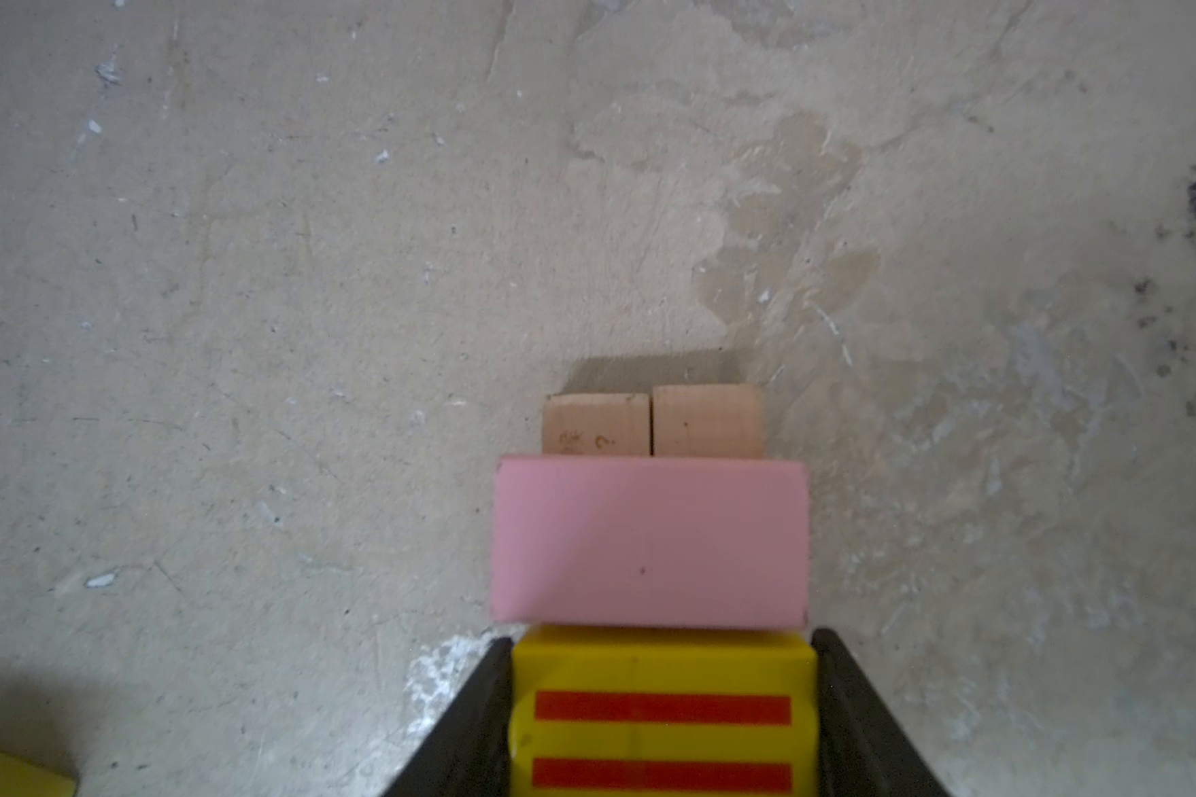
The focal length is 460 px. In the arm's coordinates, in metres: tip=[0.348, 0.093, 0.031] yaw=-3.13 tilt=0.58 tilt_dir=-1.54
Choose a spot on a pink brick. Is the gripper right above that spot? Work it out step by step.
Pink brick: at (649, 540)
Going straight down, the gripper lands at: (646, 667)
Offset right in the image ~ 0.001 m
Offset up in the image ~ 0.025 m
Image right, in the arm's axes = (cos(yaw), sin(yaw)) = (cos(-3.13), sin(-3.13)) = (-1.000, -0.012)
Image up, in the arm's axes = (-sin(yaw), cos(yaw)) = (0.012, -1.000)
Move = offset right * image right + offset up * image up = 0.001 * (-1.000, -0.012) + 0.025 * (0.012, -1.000) = (-0.001, -0.025) m
Target = tip + move = (0.348, 0.093) + (-0.001, -0.025) = (0.347, 0.068) m
Distance to move = sqrt((-0.001)**2 + (-0.025)**2) = 0.025 m
Lined up (within 0.02 m)? 0.025 >= 0.02, so no
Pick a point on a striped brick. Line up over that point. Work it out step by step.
Striped brick: at (663, 726)
Going straight down, the gripper lands at: (646, 667)
Offset right in the image ~ 0.003 m
Offset up in the image ~ -0.002 m
Image right, in the arm's axes = (cos(yaw), sin(yaw)) = (cos(-3.13), sin(-3.13)) = (-1.000, -0.012)
Image up, in the arm's axes = (-sin(yaw), cos(yaw)) = (0.012, -1.000)
Move = offset right * image right + offset up * image up = 0.003 * (-1.000, -0.012) + (-0.002) * (0.012, -1.000) = (-0.003, 0.002) m
Target = tip + move = (0.348, 0.093) + (-0.003, 0.002) = (0.345, 0.095) m
Distance to move = sqrt((-0.003)**2 + 0.002**2) = 0.004 m
Lined up before moving (within 0.02 m)? 0.004 < 0.02, so yes
